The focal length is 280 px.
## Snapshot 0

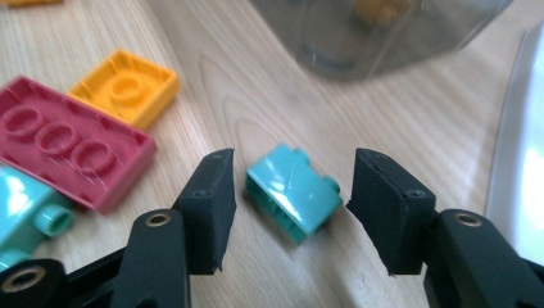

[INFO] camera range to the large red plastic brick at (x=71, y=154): 10.3 centimeters.
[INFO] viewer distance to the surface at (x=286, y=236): 10.5 centimeters.
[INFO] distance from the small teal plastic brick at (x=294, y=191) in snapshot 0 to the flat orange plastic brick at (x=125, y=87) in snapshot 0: 9.1 centimeters.
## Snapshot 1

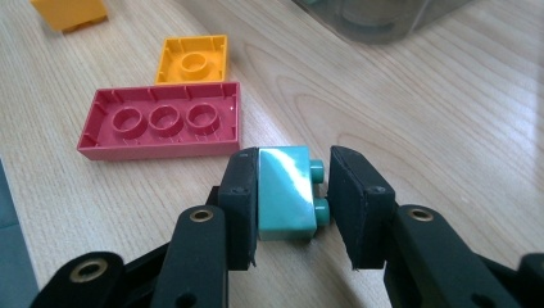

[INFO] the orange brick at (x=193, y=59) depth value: 13.7 centimeters.
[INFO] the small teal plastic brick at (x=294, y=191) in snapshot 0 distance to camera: 8.6 centimeters.
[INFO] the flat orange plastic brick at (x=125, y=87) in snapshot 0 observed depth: 12.3 centimeters.
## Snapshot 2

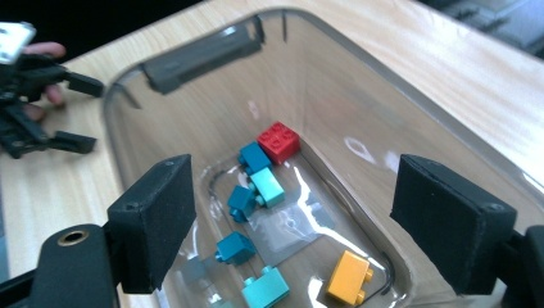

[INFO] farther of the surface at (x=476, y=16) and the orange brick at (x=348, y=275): The surface at (x=476, y=16).
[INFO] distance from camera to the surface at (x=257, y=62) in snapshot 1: 14.9 centimeters.
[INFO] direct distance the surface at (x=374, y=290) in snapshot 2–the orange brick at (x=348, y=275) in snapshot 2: 4.0 centimeters.
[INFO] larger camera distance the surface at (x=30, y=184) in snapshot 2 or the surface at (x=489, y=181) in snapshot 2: The surface at (x=30, y=184) in snapshot 2.
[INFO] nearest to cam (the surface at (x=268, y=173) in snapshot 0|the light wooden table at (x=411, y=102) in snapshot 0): The surface at (x=268, y=173) in snapshot 0.
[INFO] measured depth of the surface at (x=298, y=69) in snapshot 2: 24.4 centimeters.
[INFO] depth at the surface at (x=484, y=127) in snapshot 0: 14.5 centimeters.
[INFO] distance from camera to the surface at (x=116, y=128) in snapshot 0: 10.8 centimeters.
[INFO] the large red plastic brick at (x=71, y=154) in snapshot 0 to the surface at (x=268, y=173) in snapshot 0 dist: 7.6 centimeters.
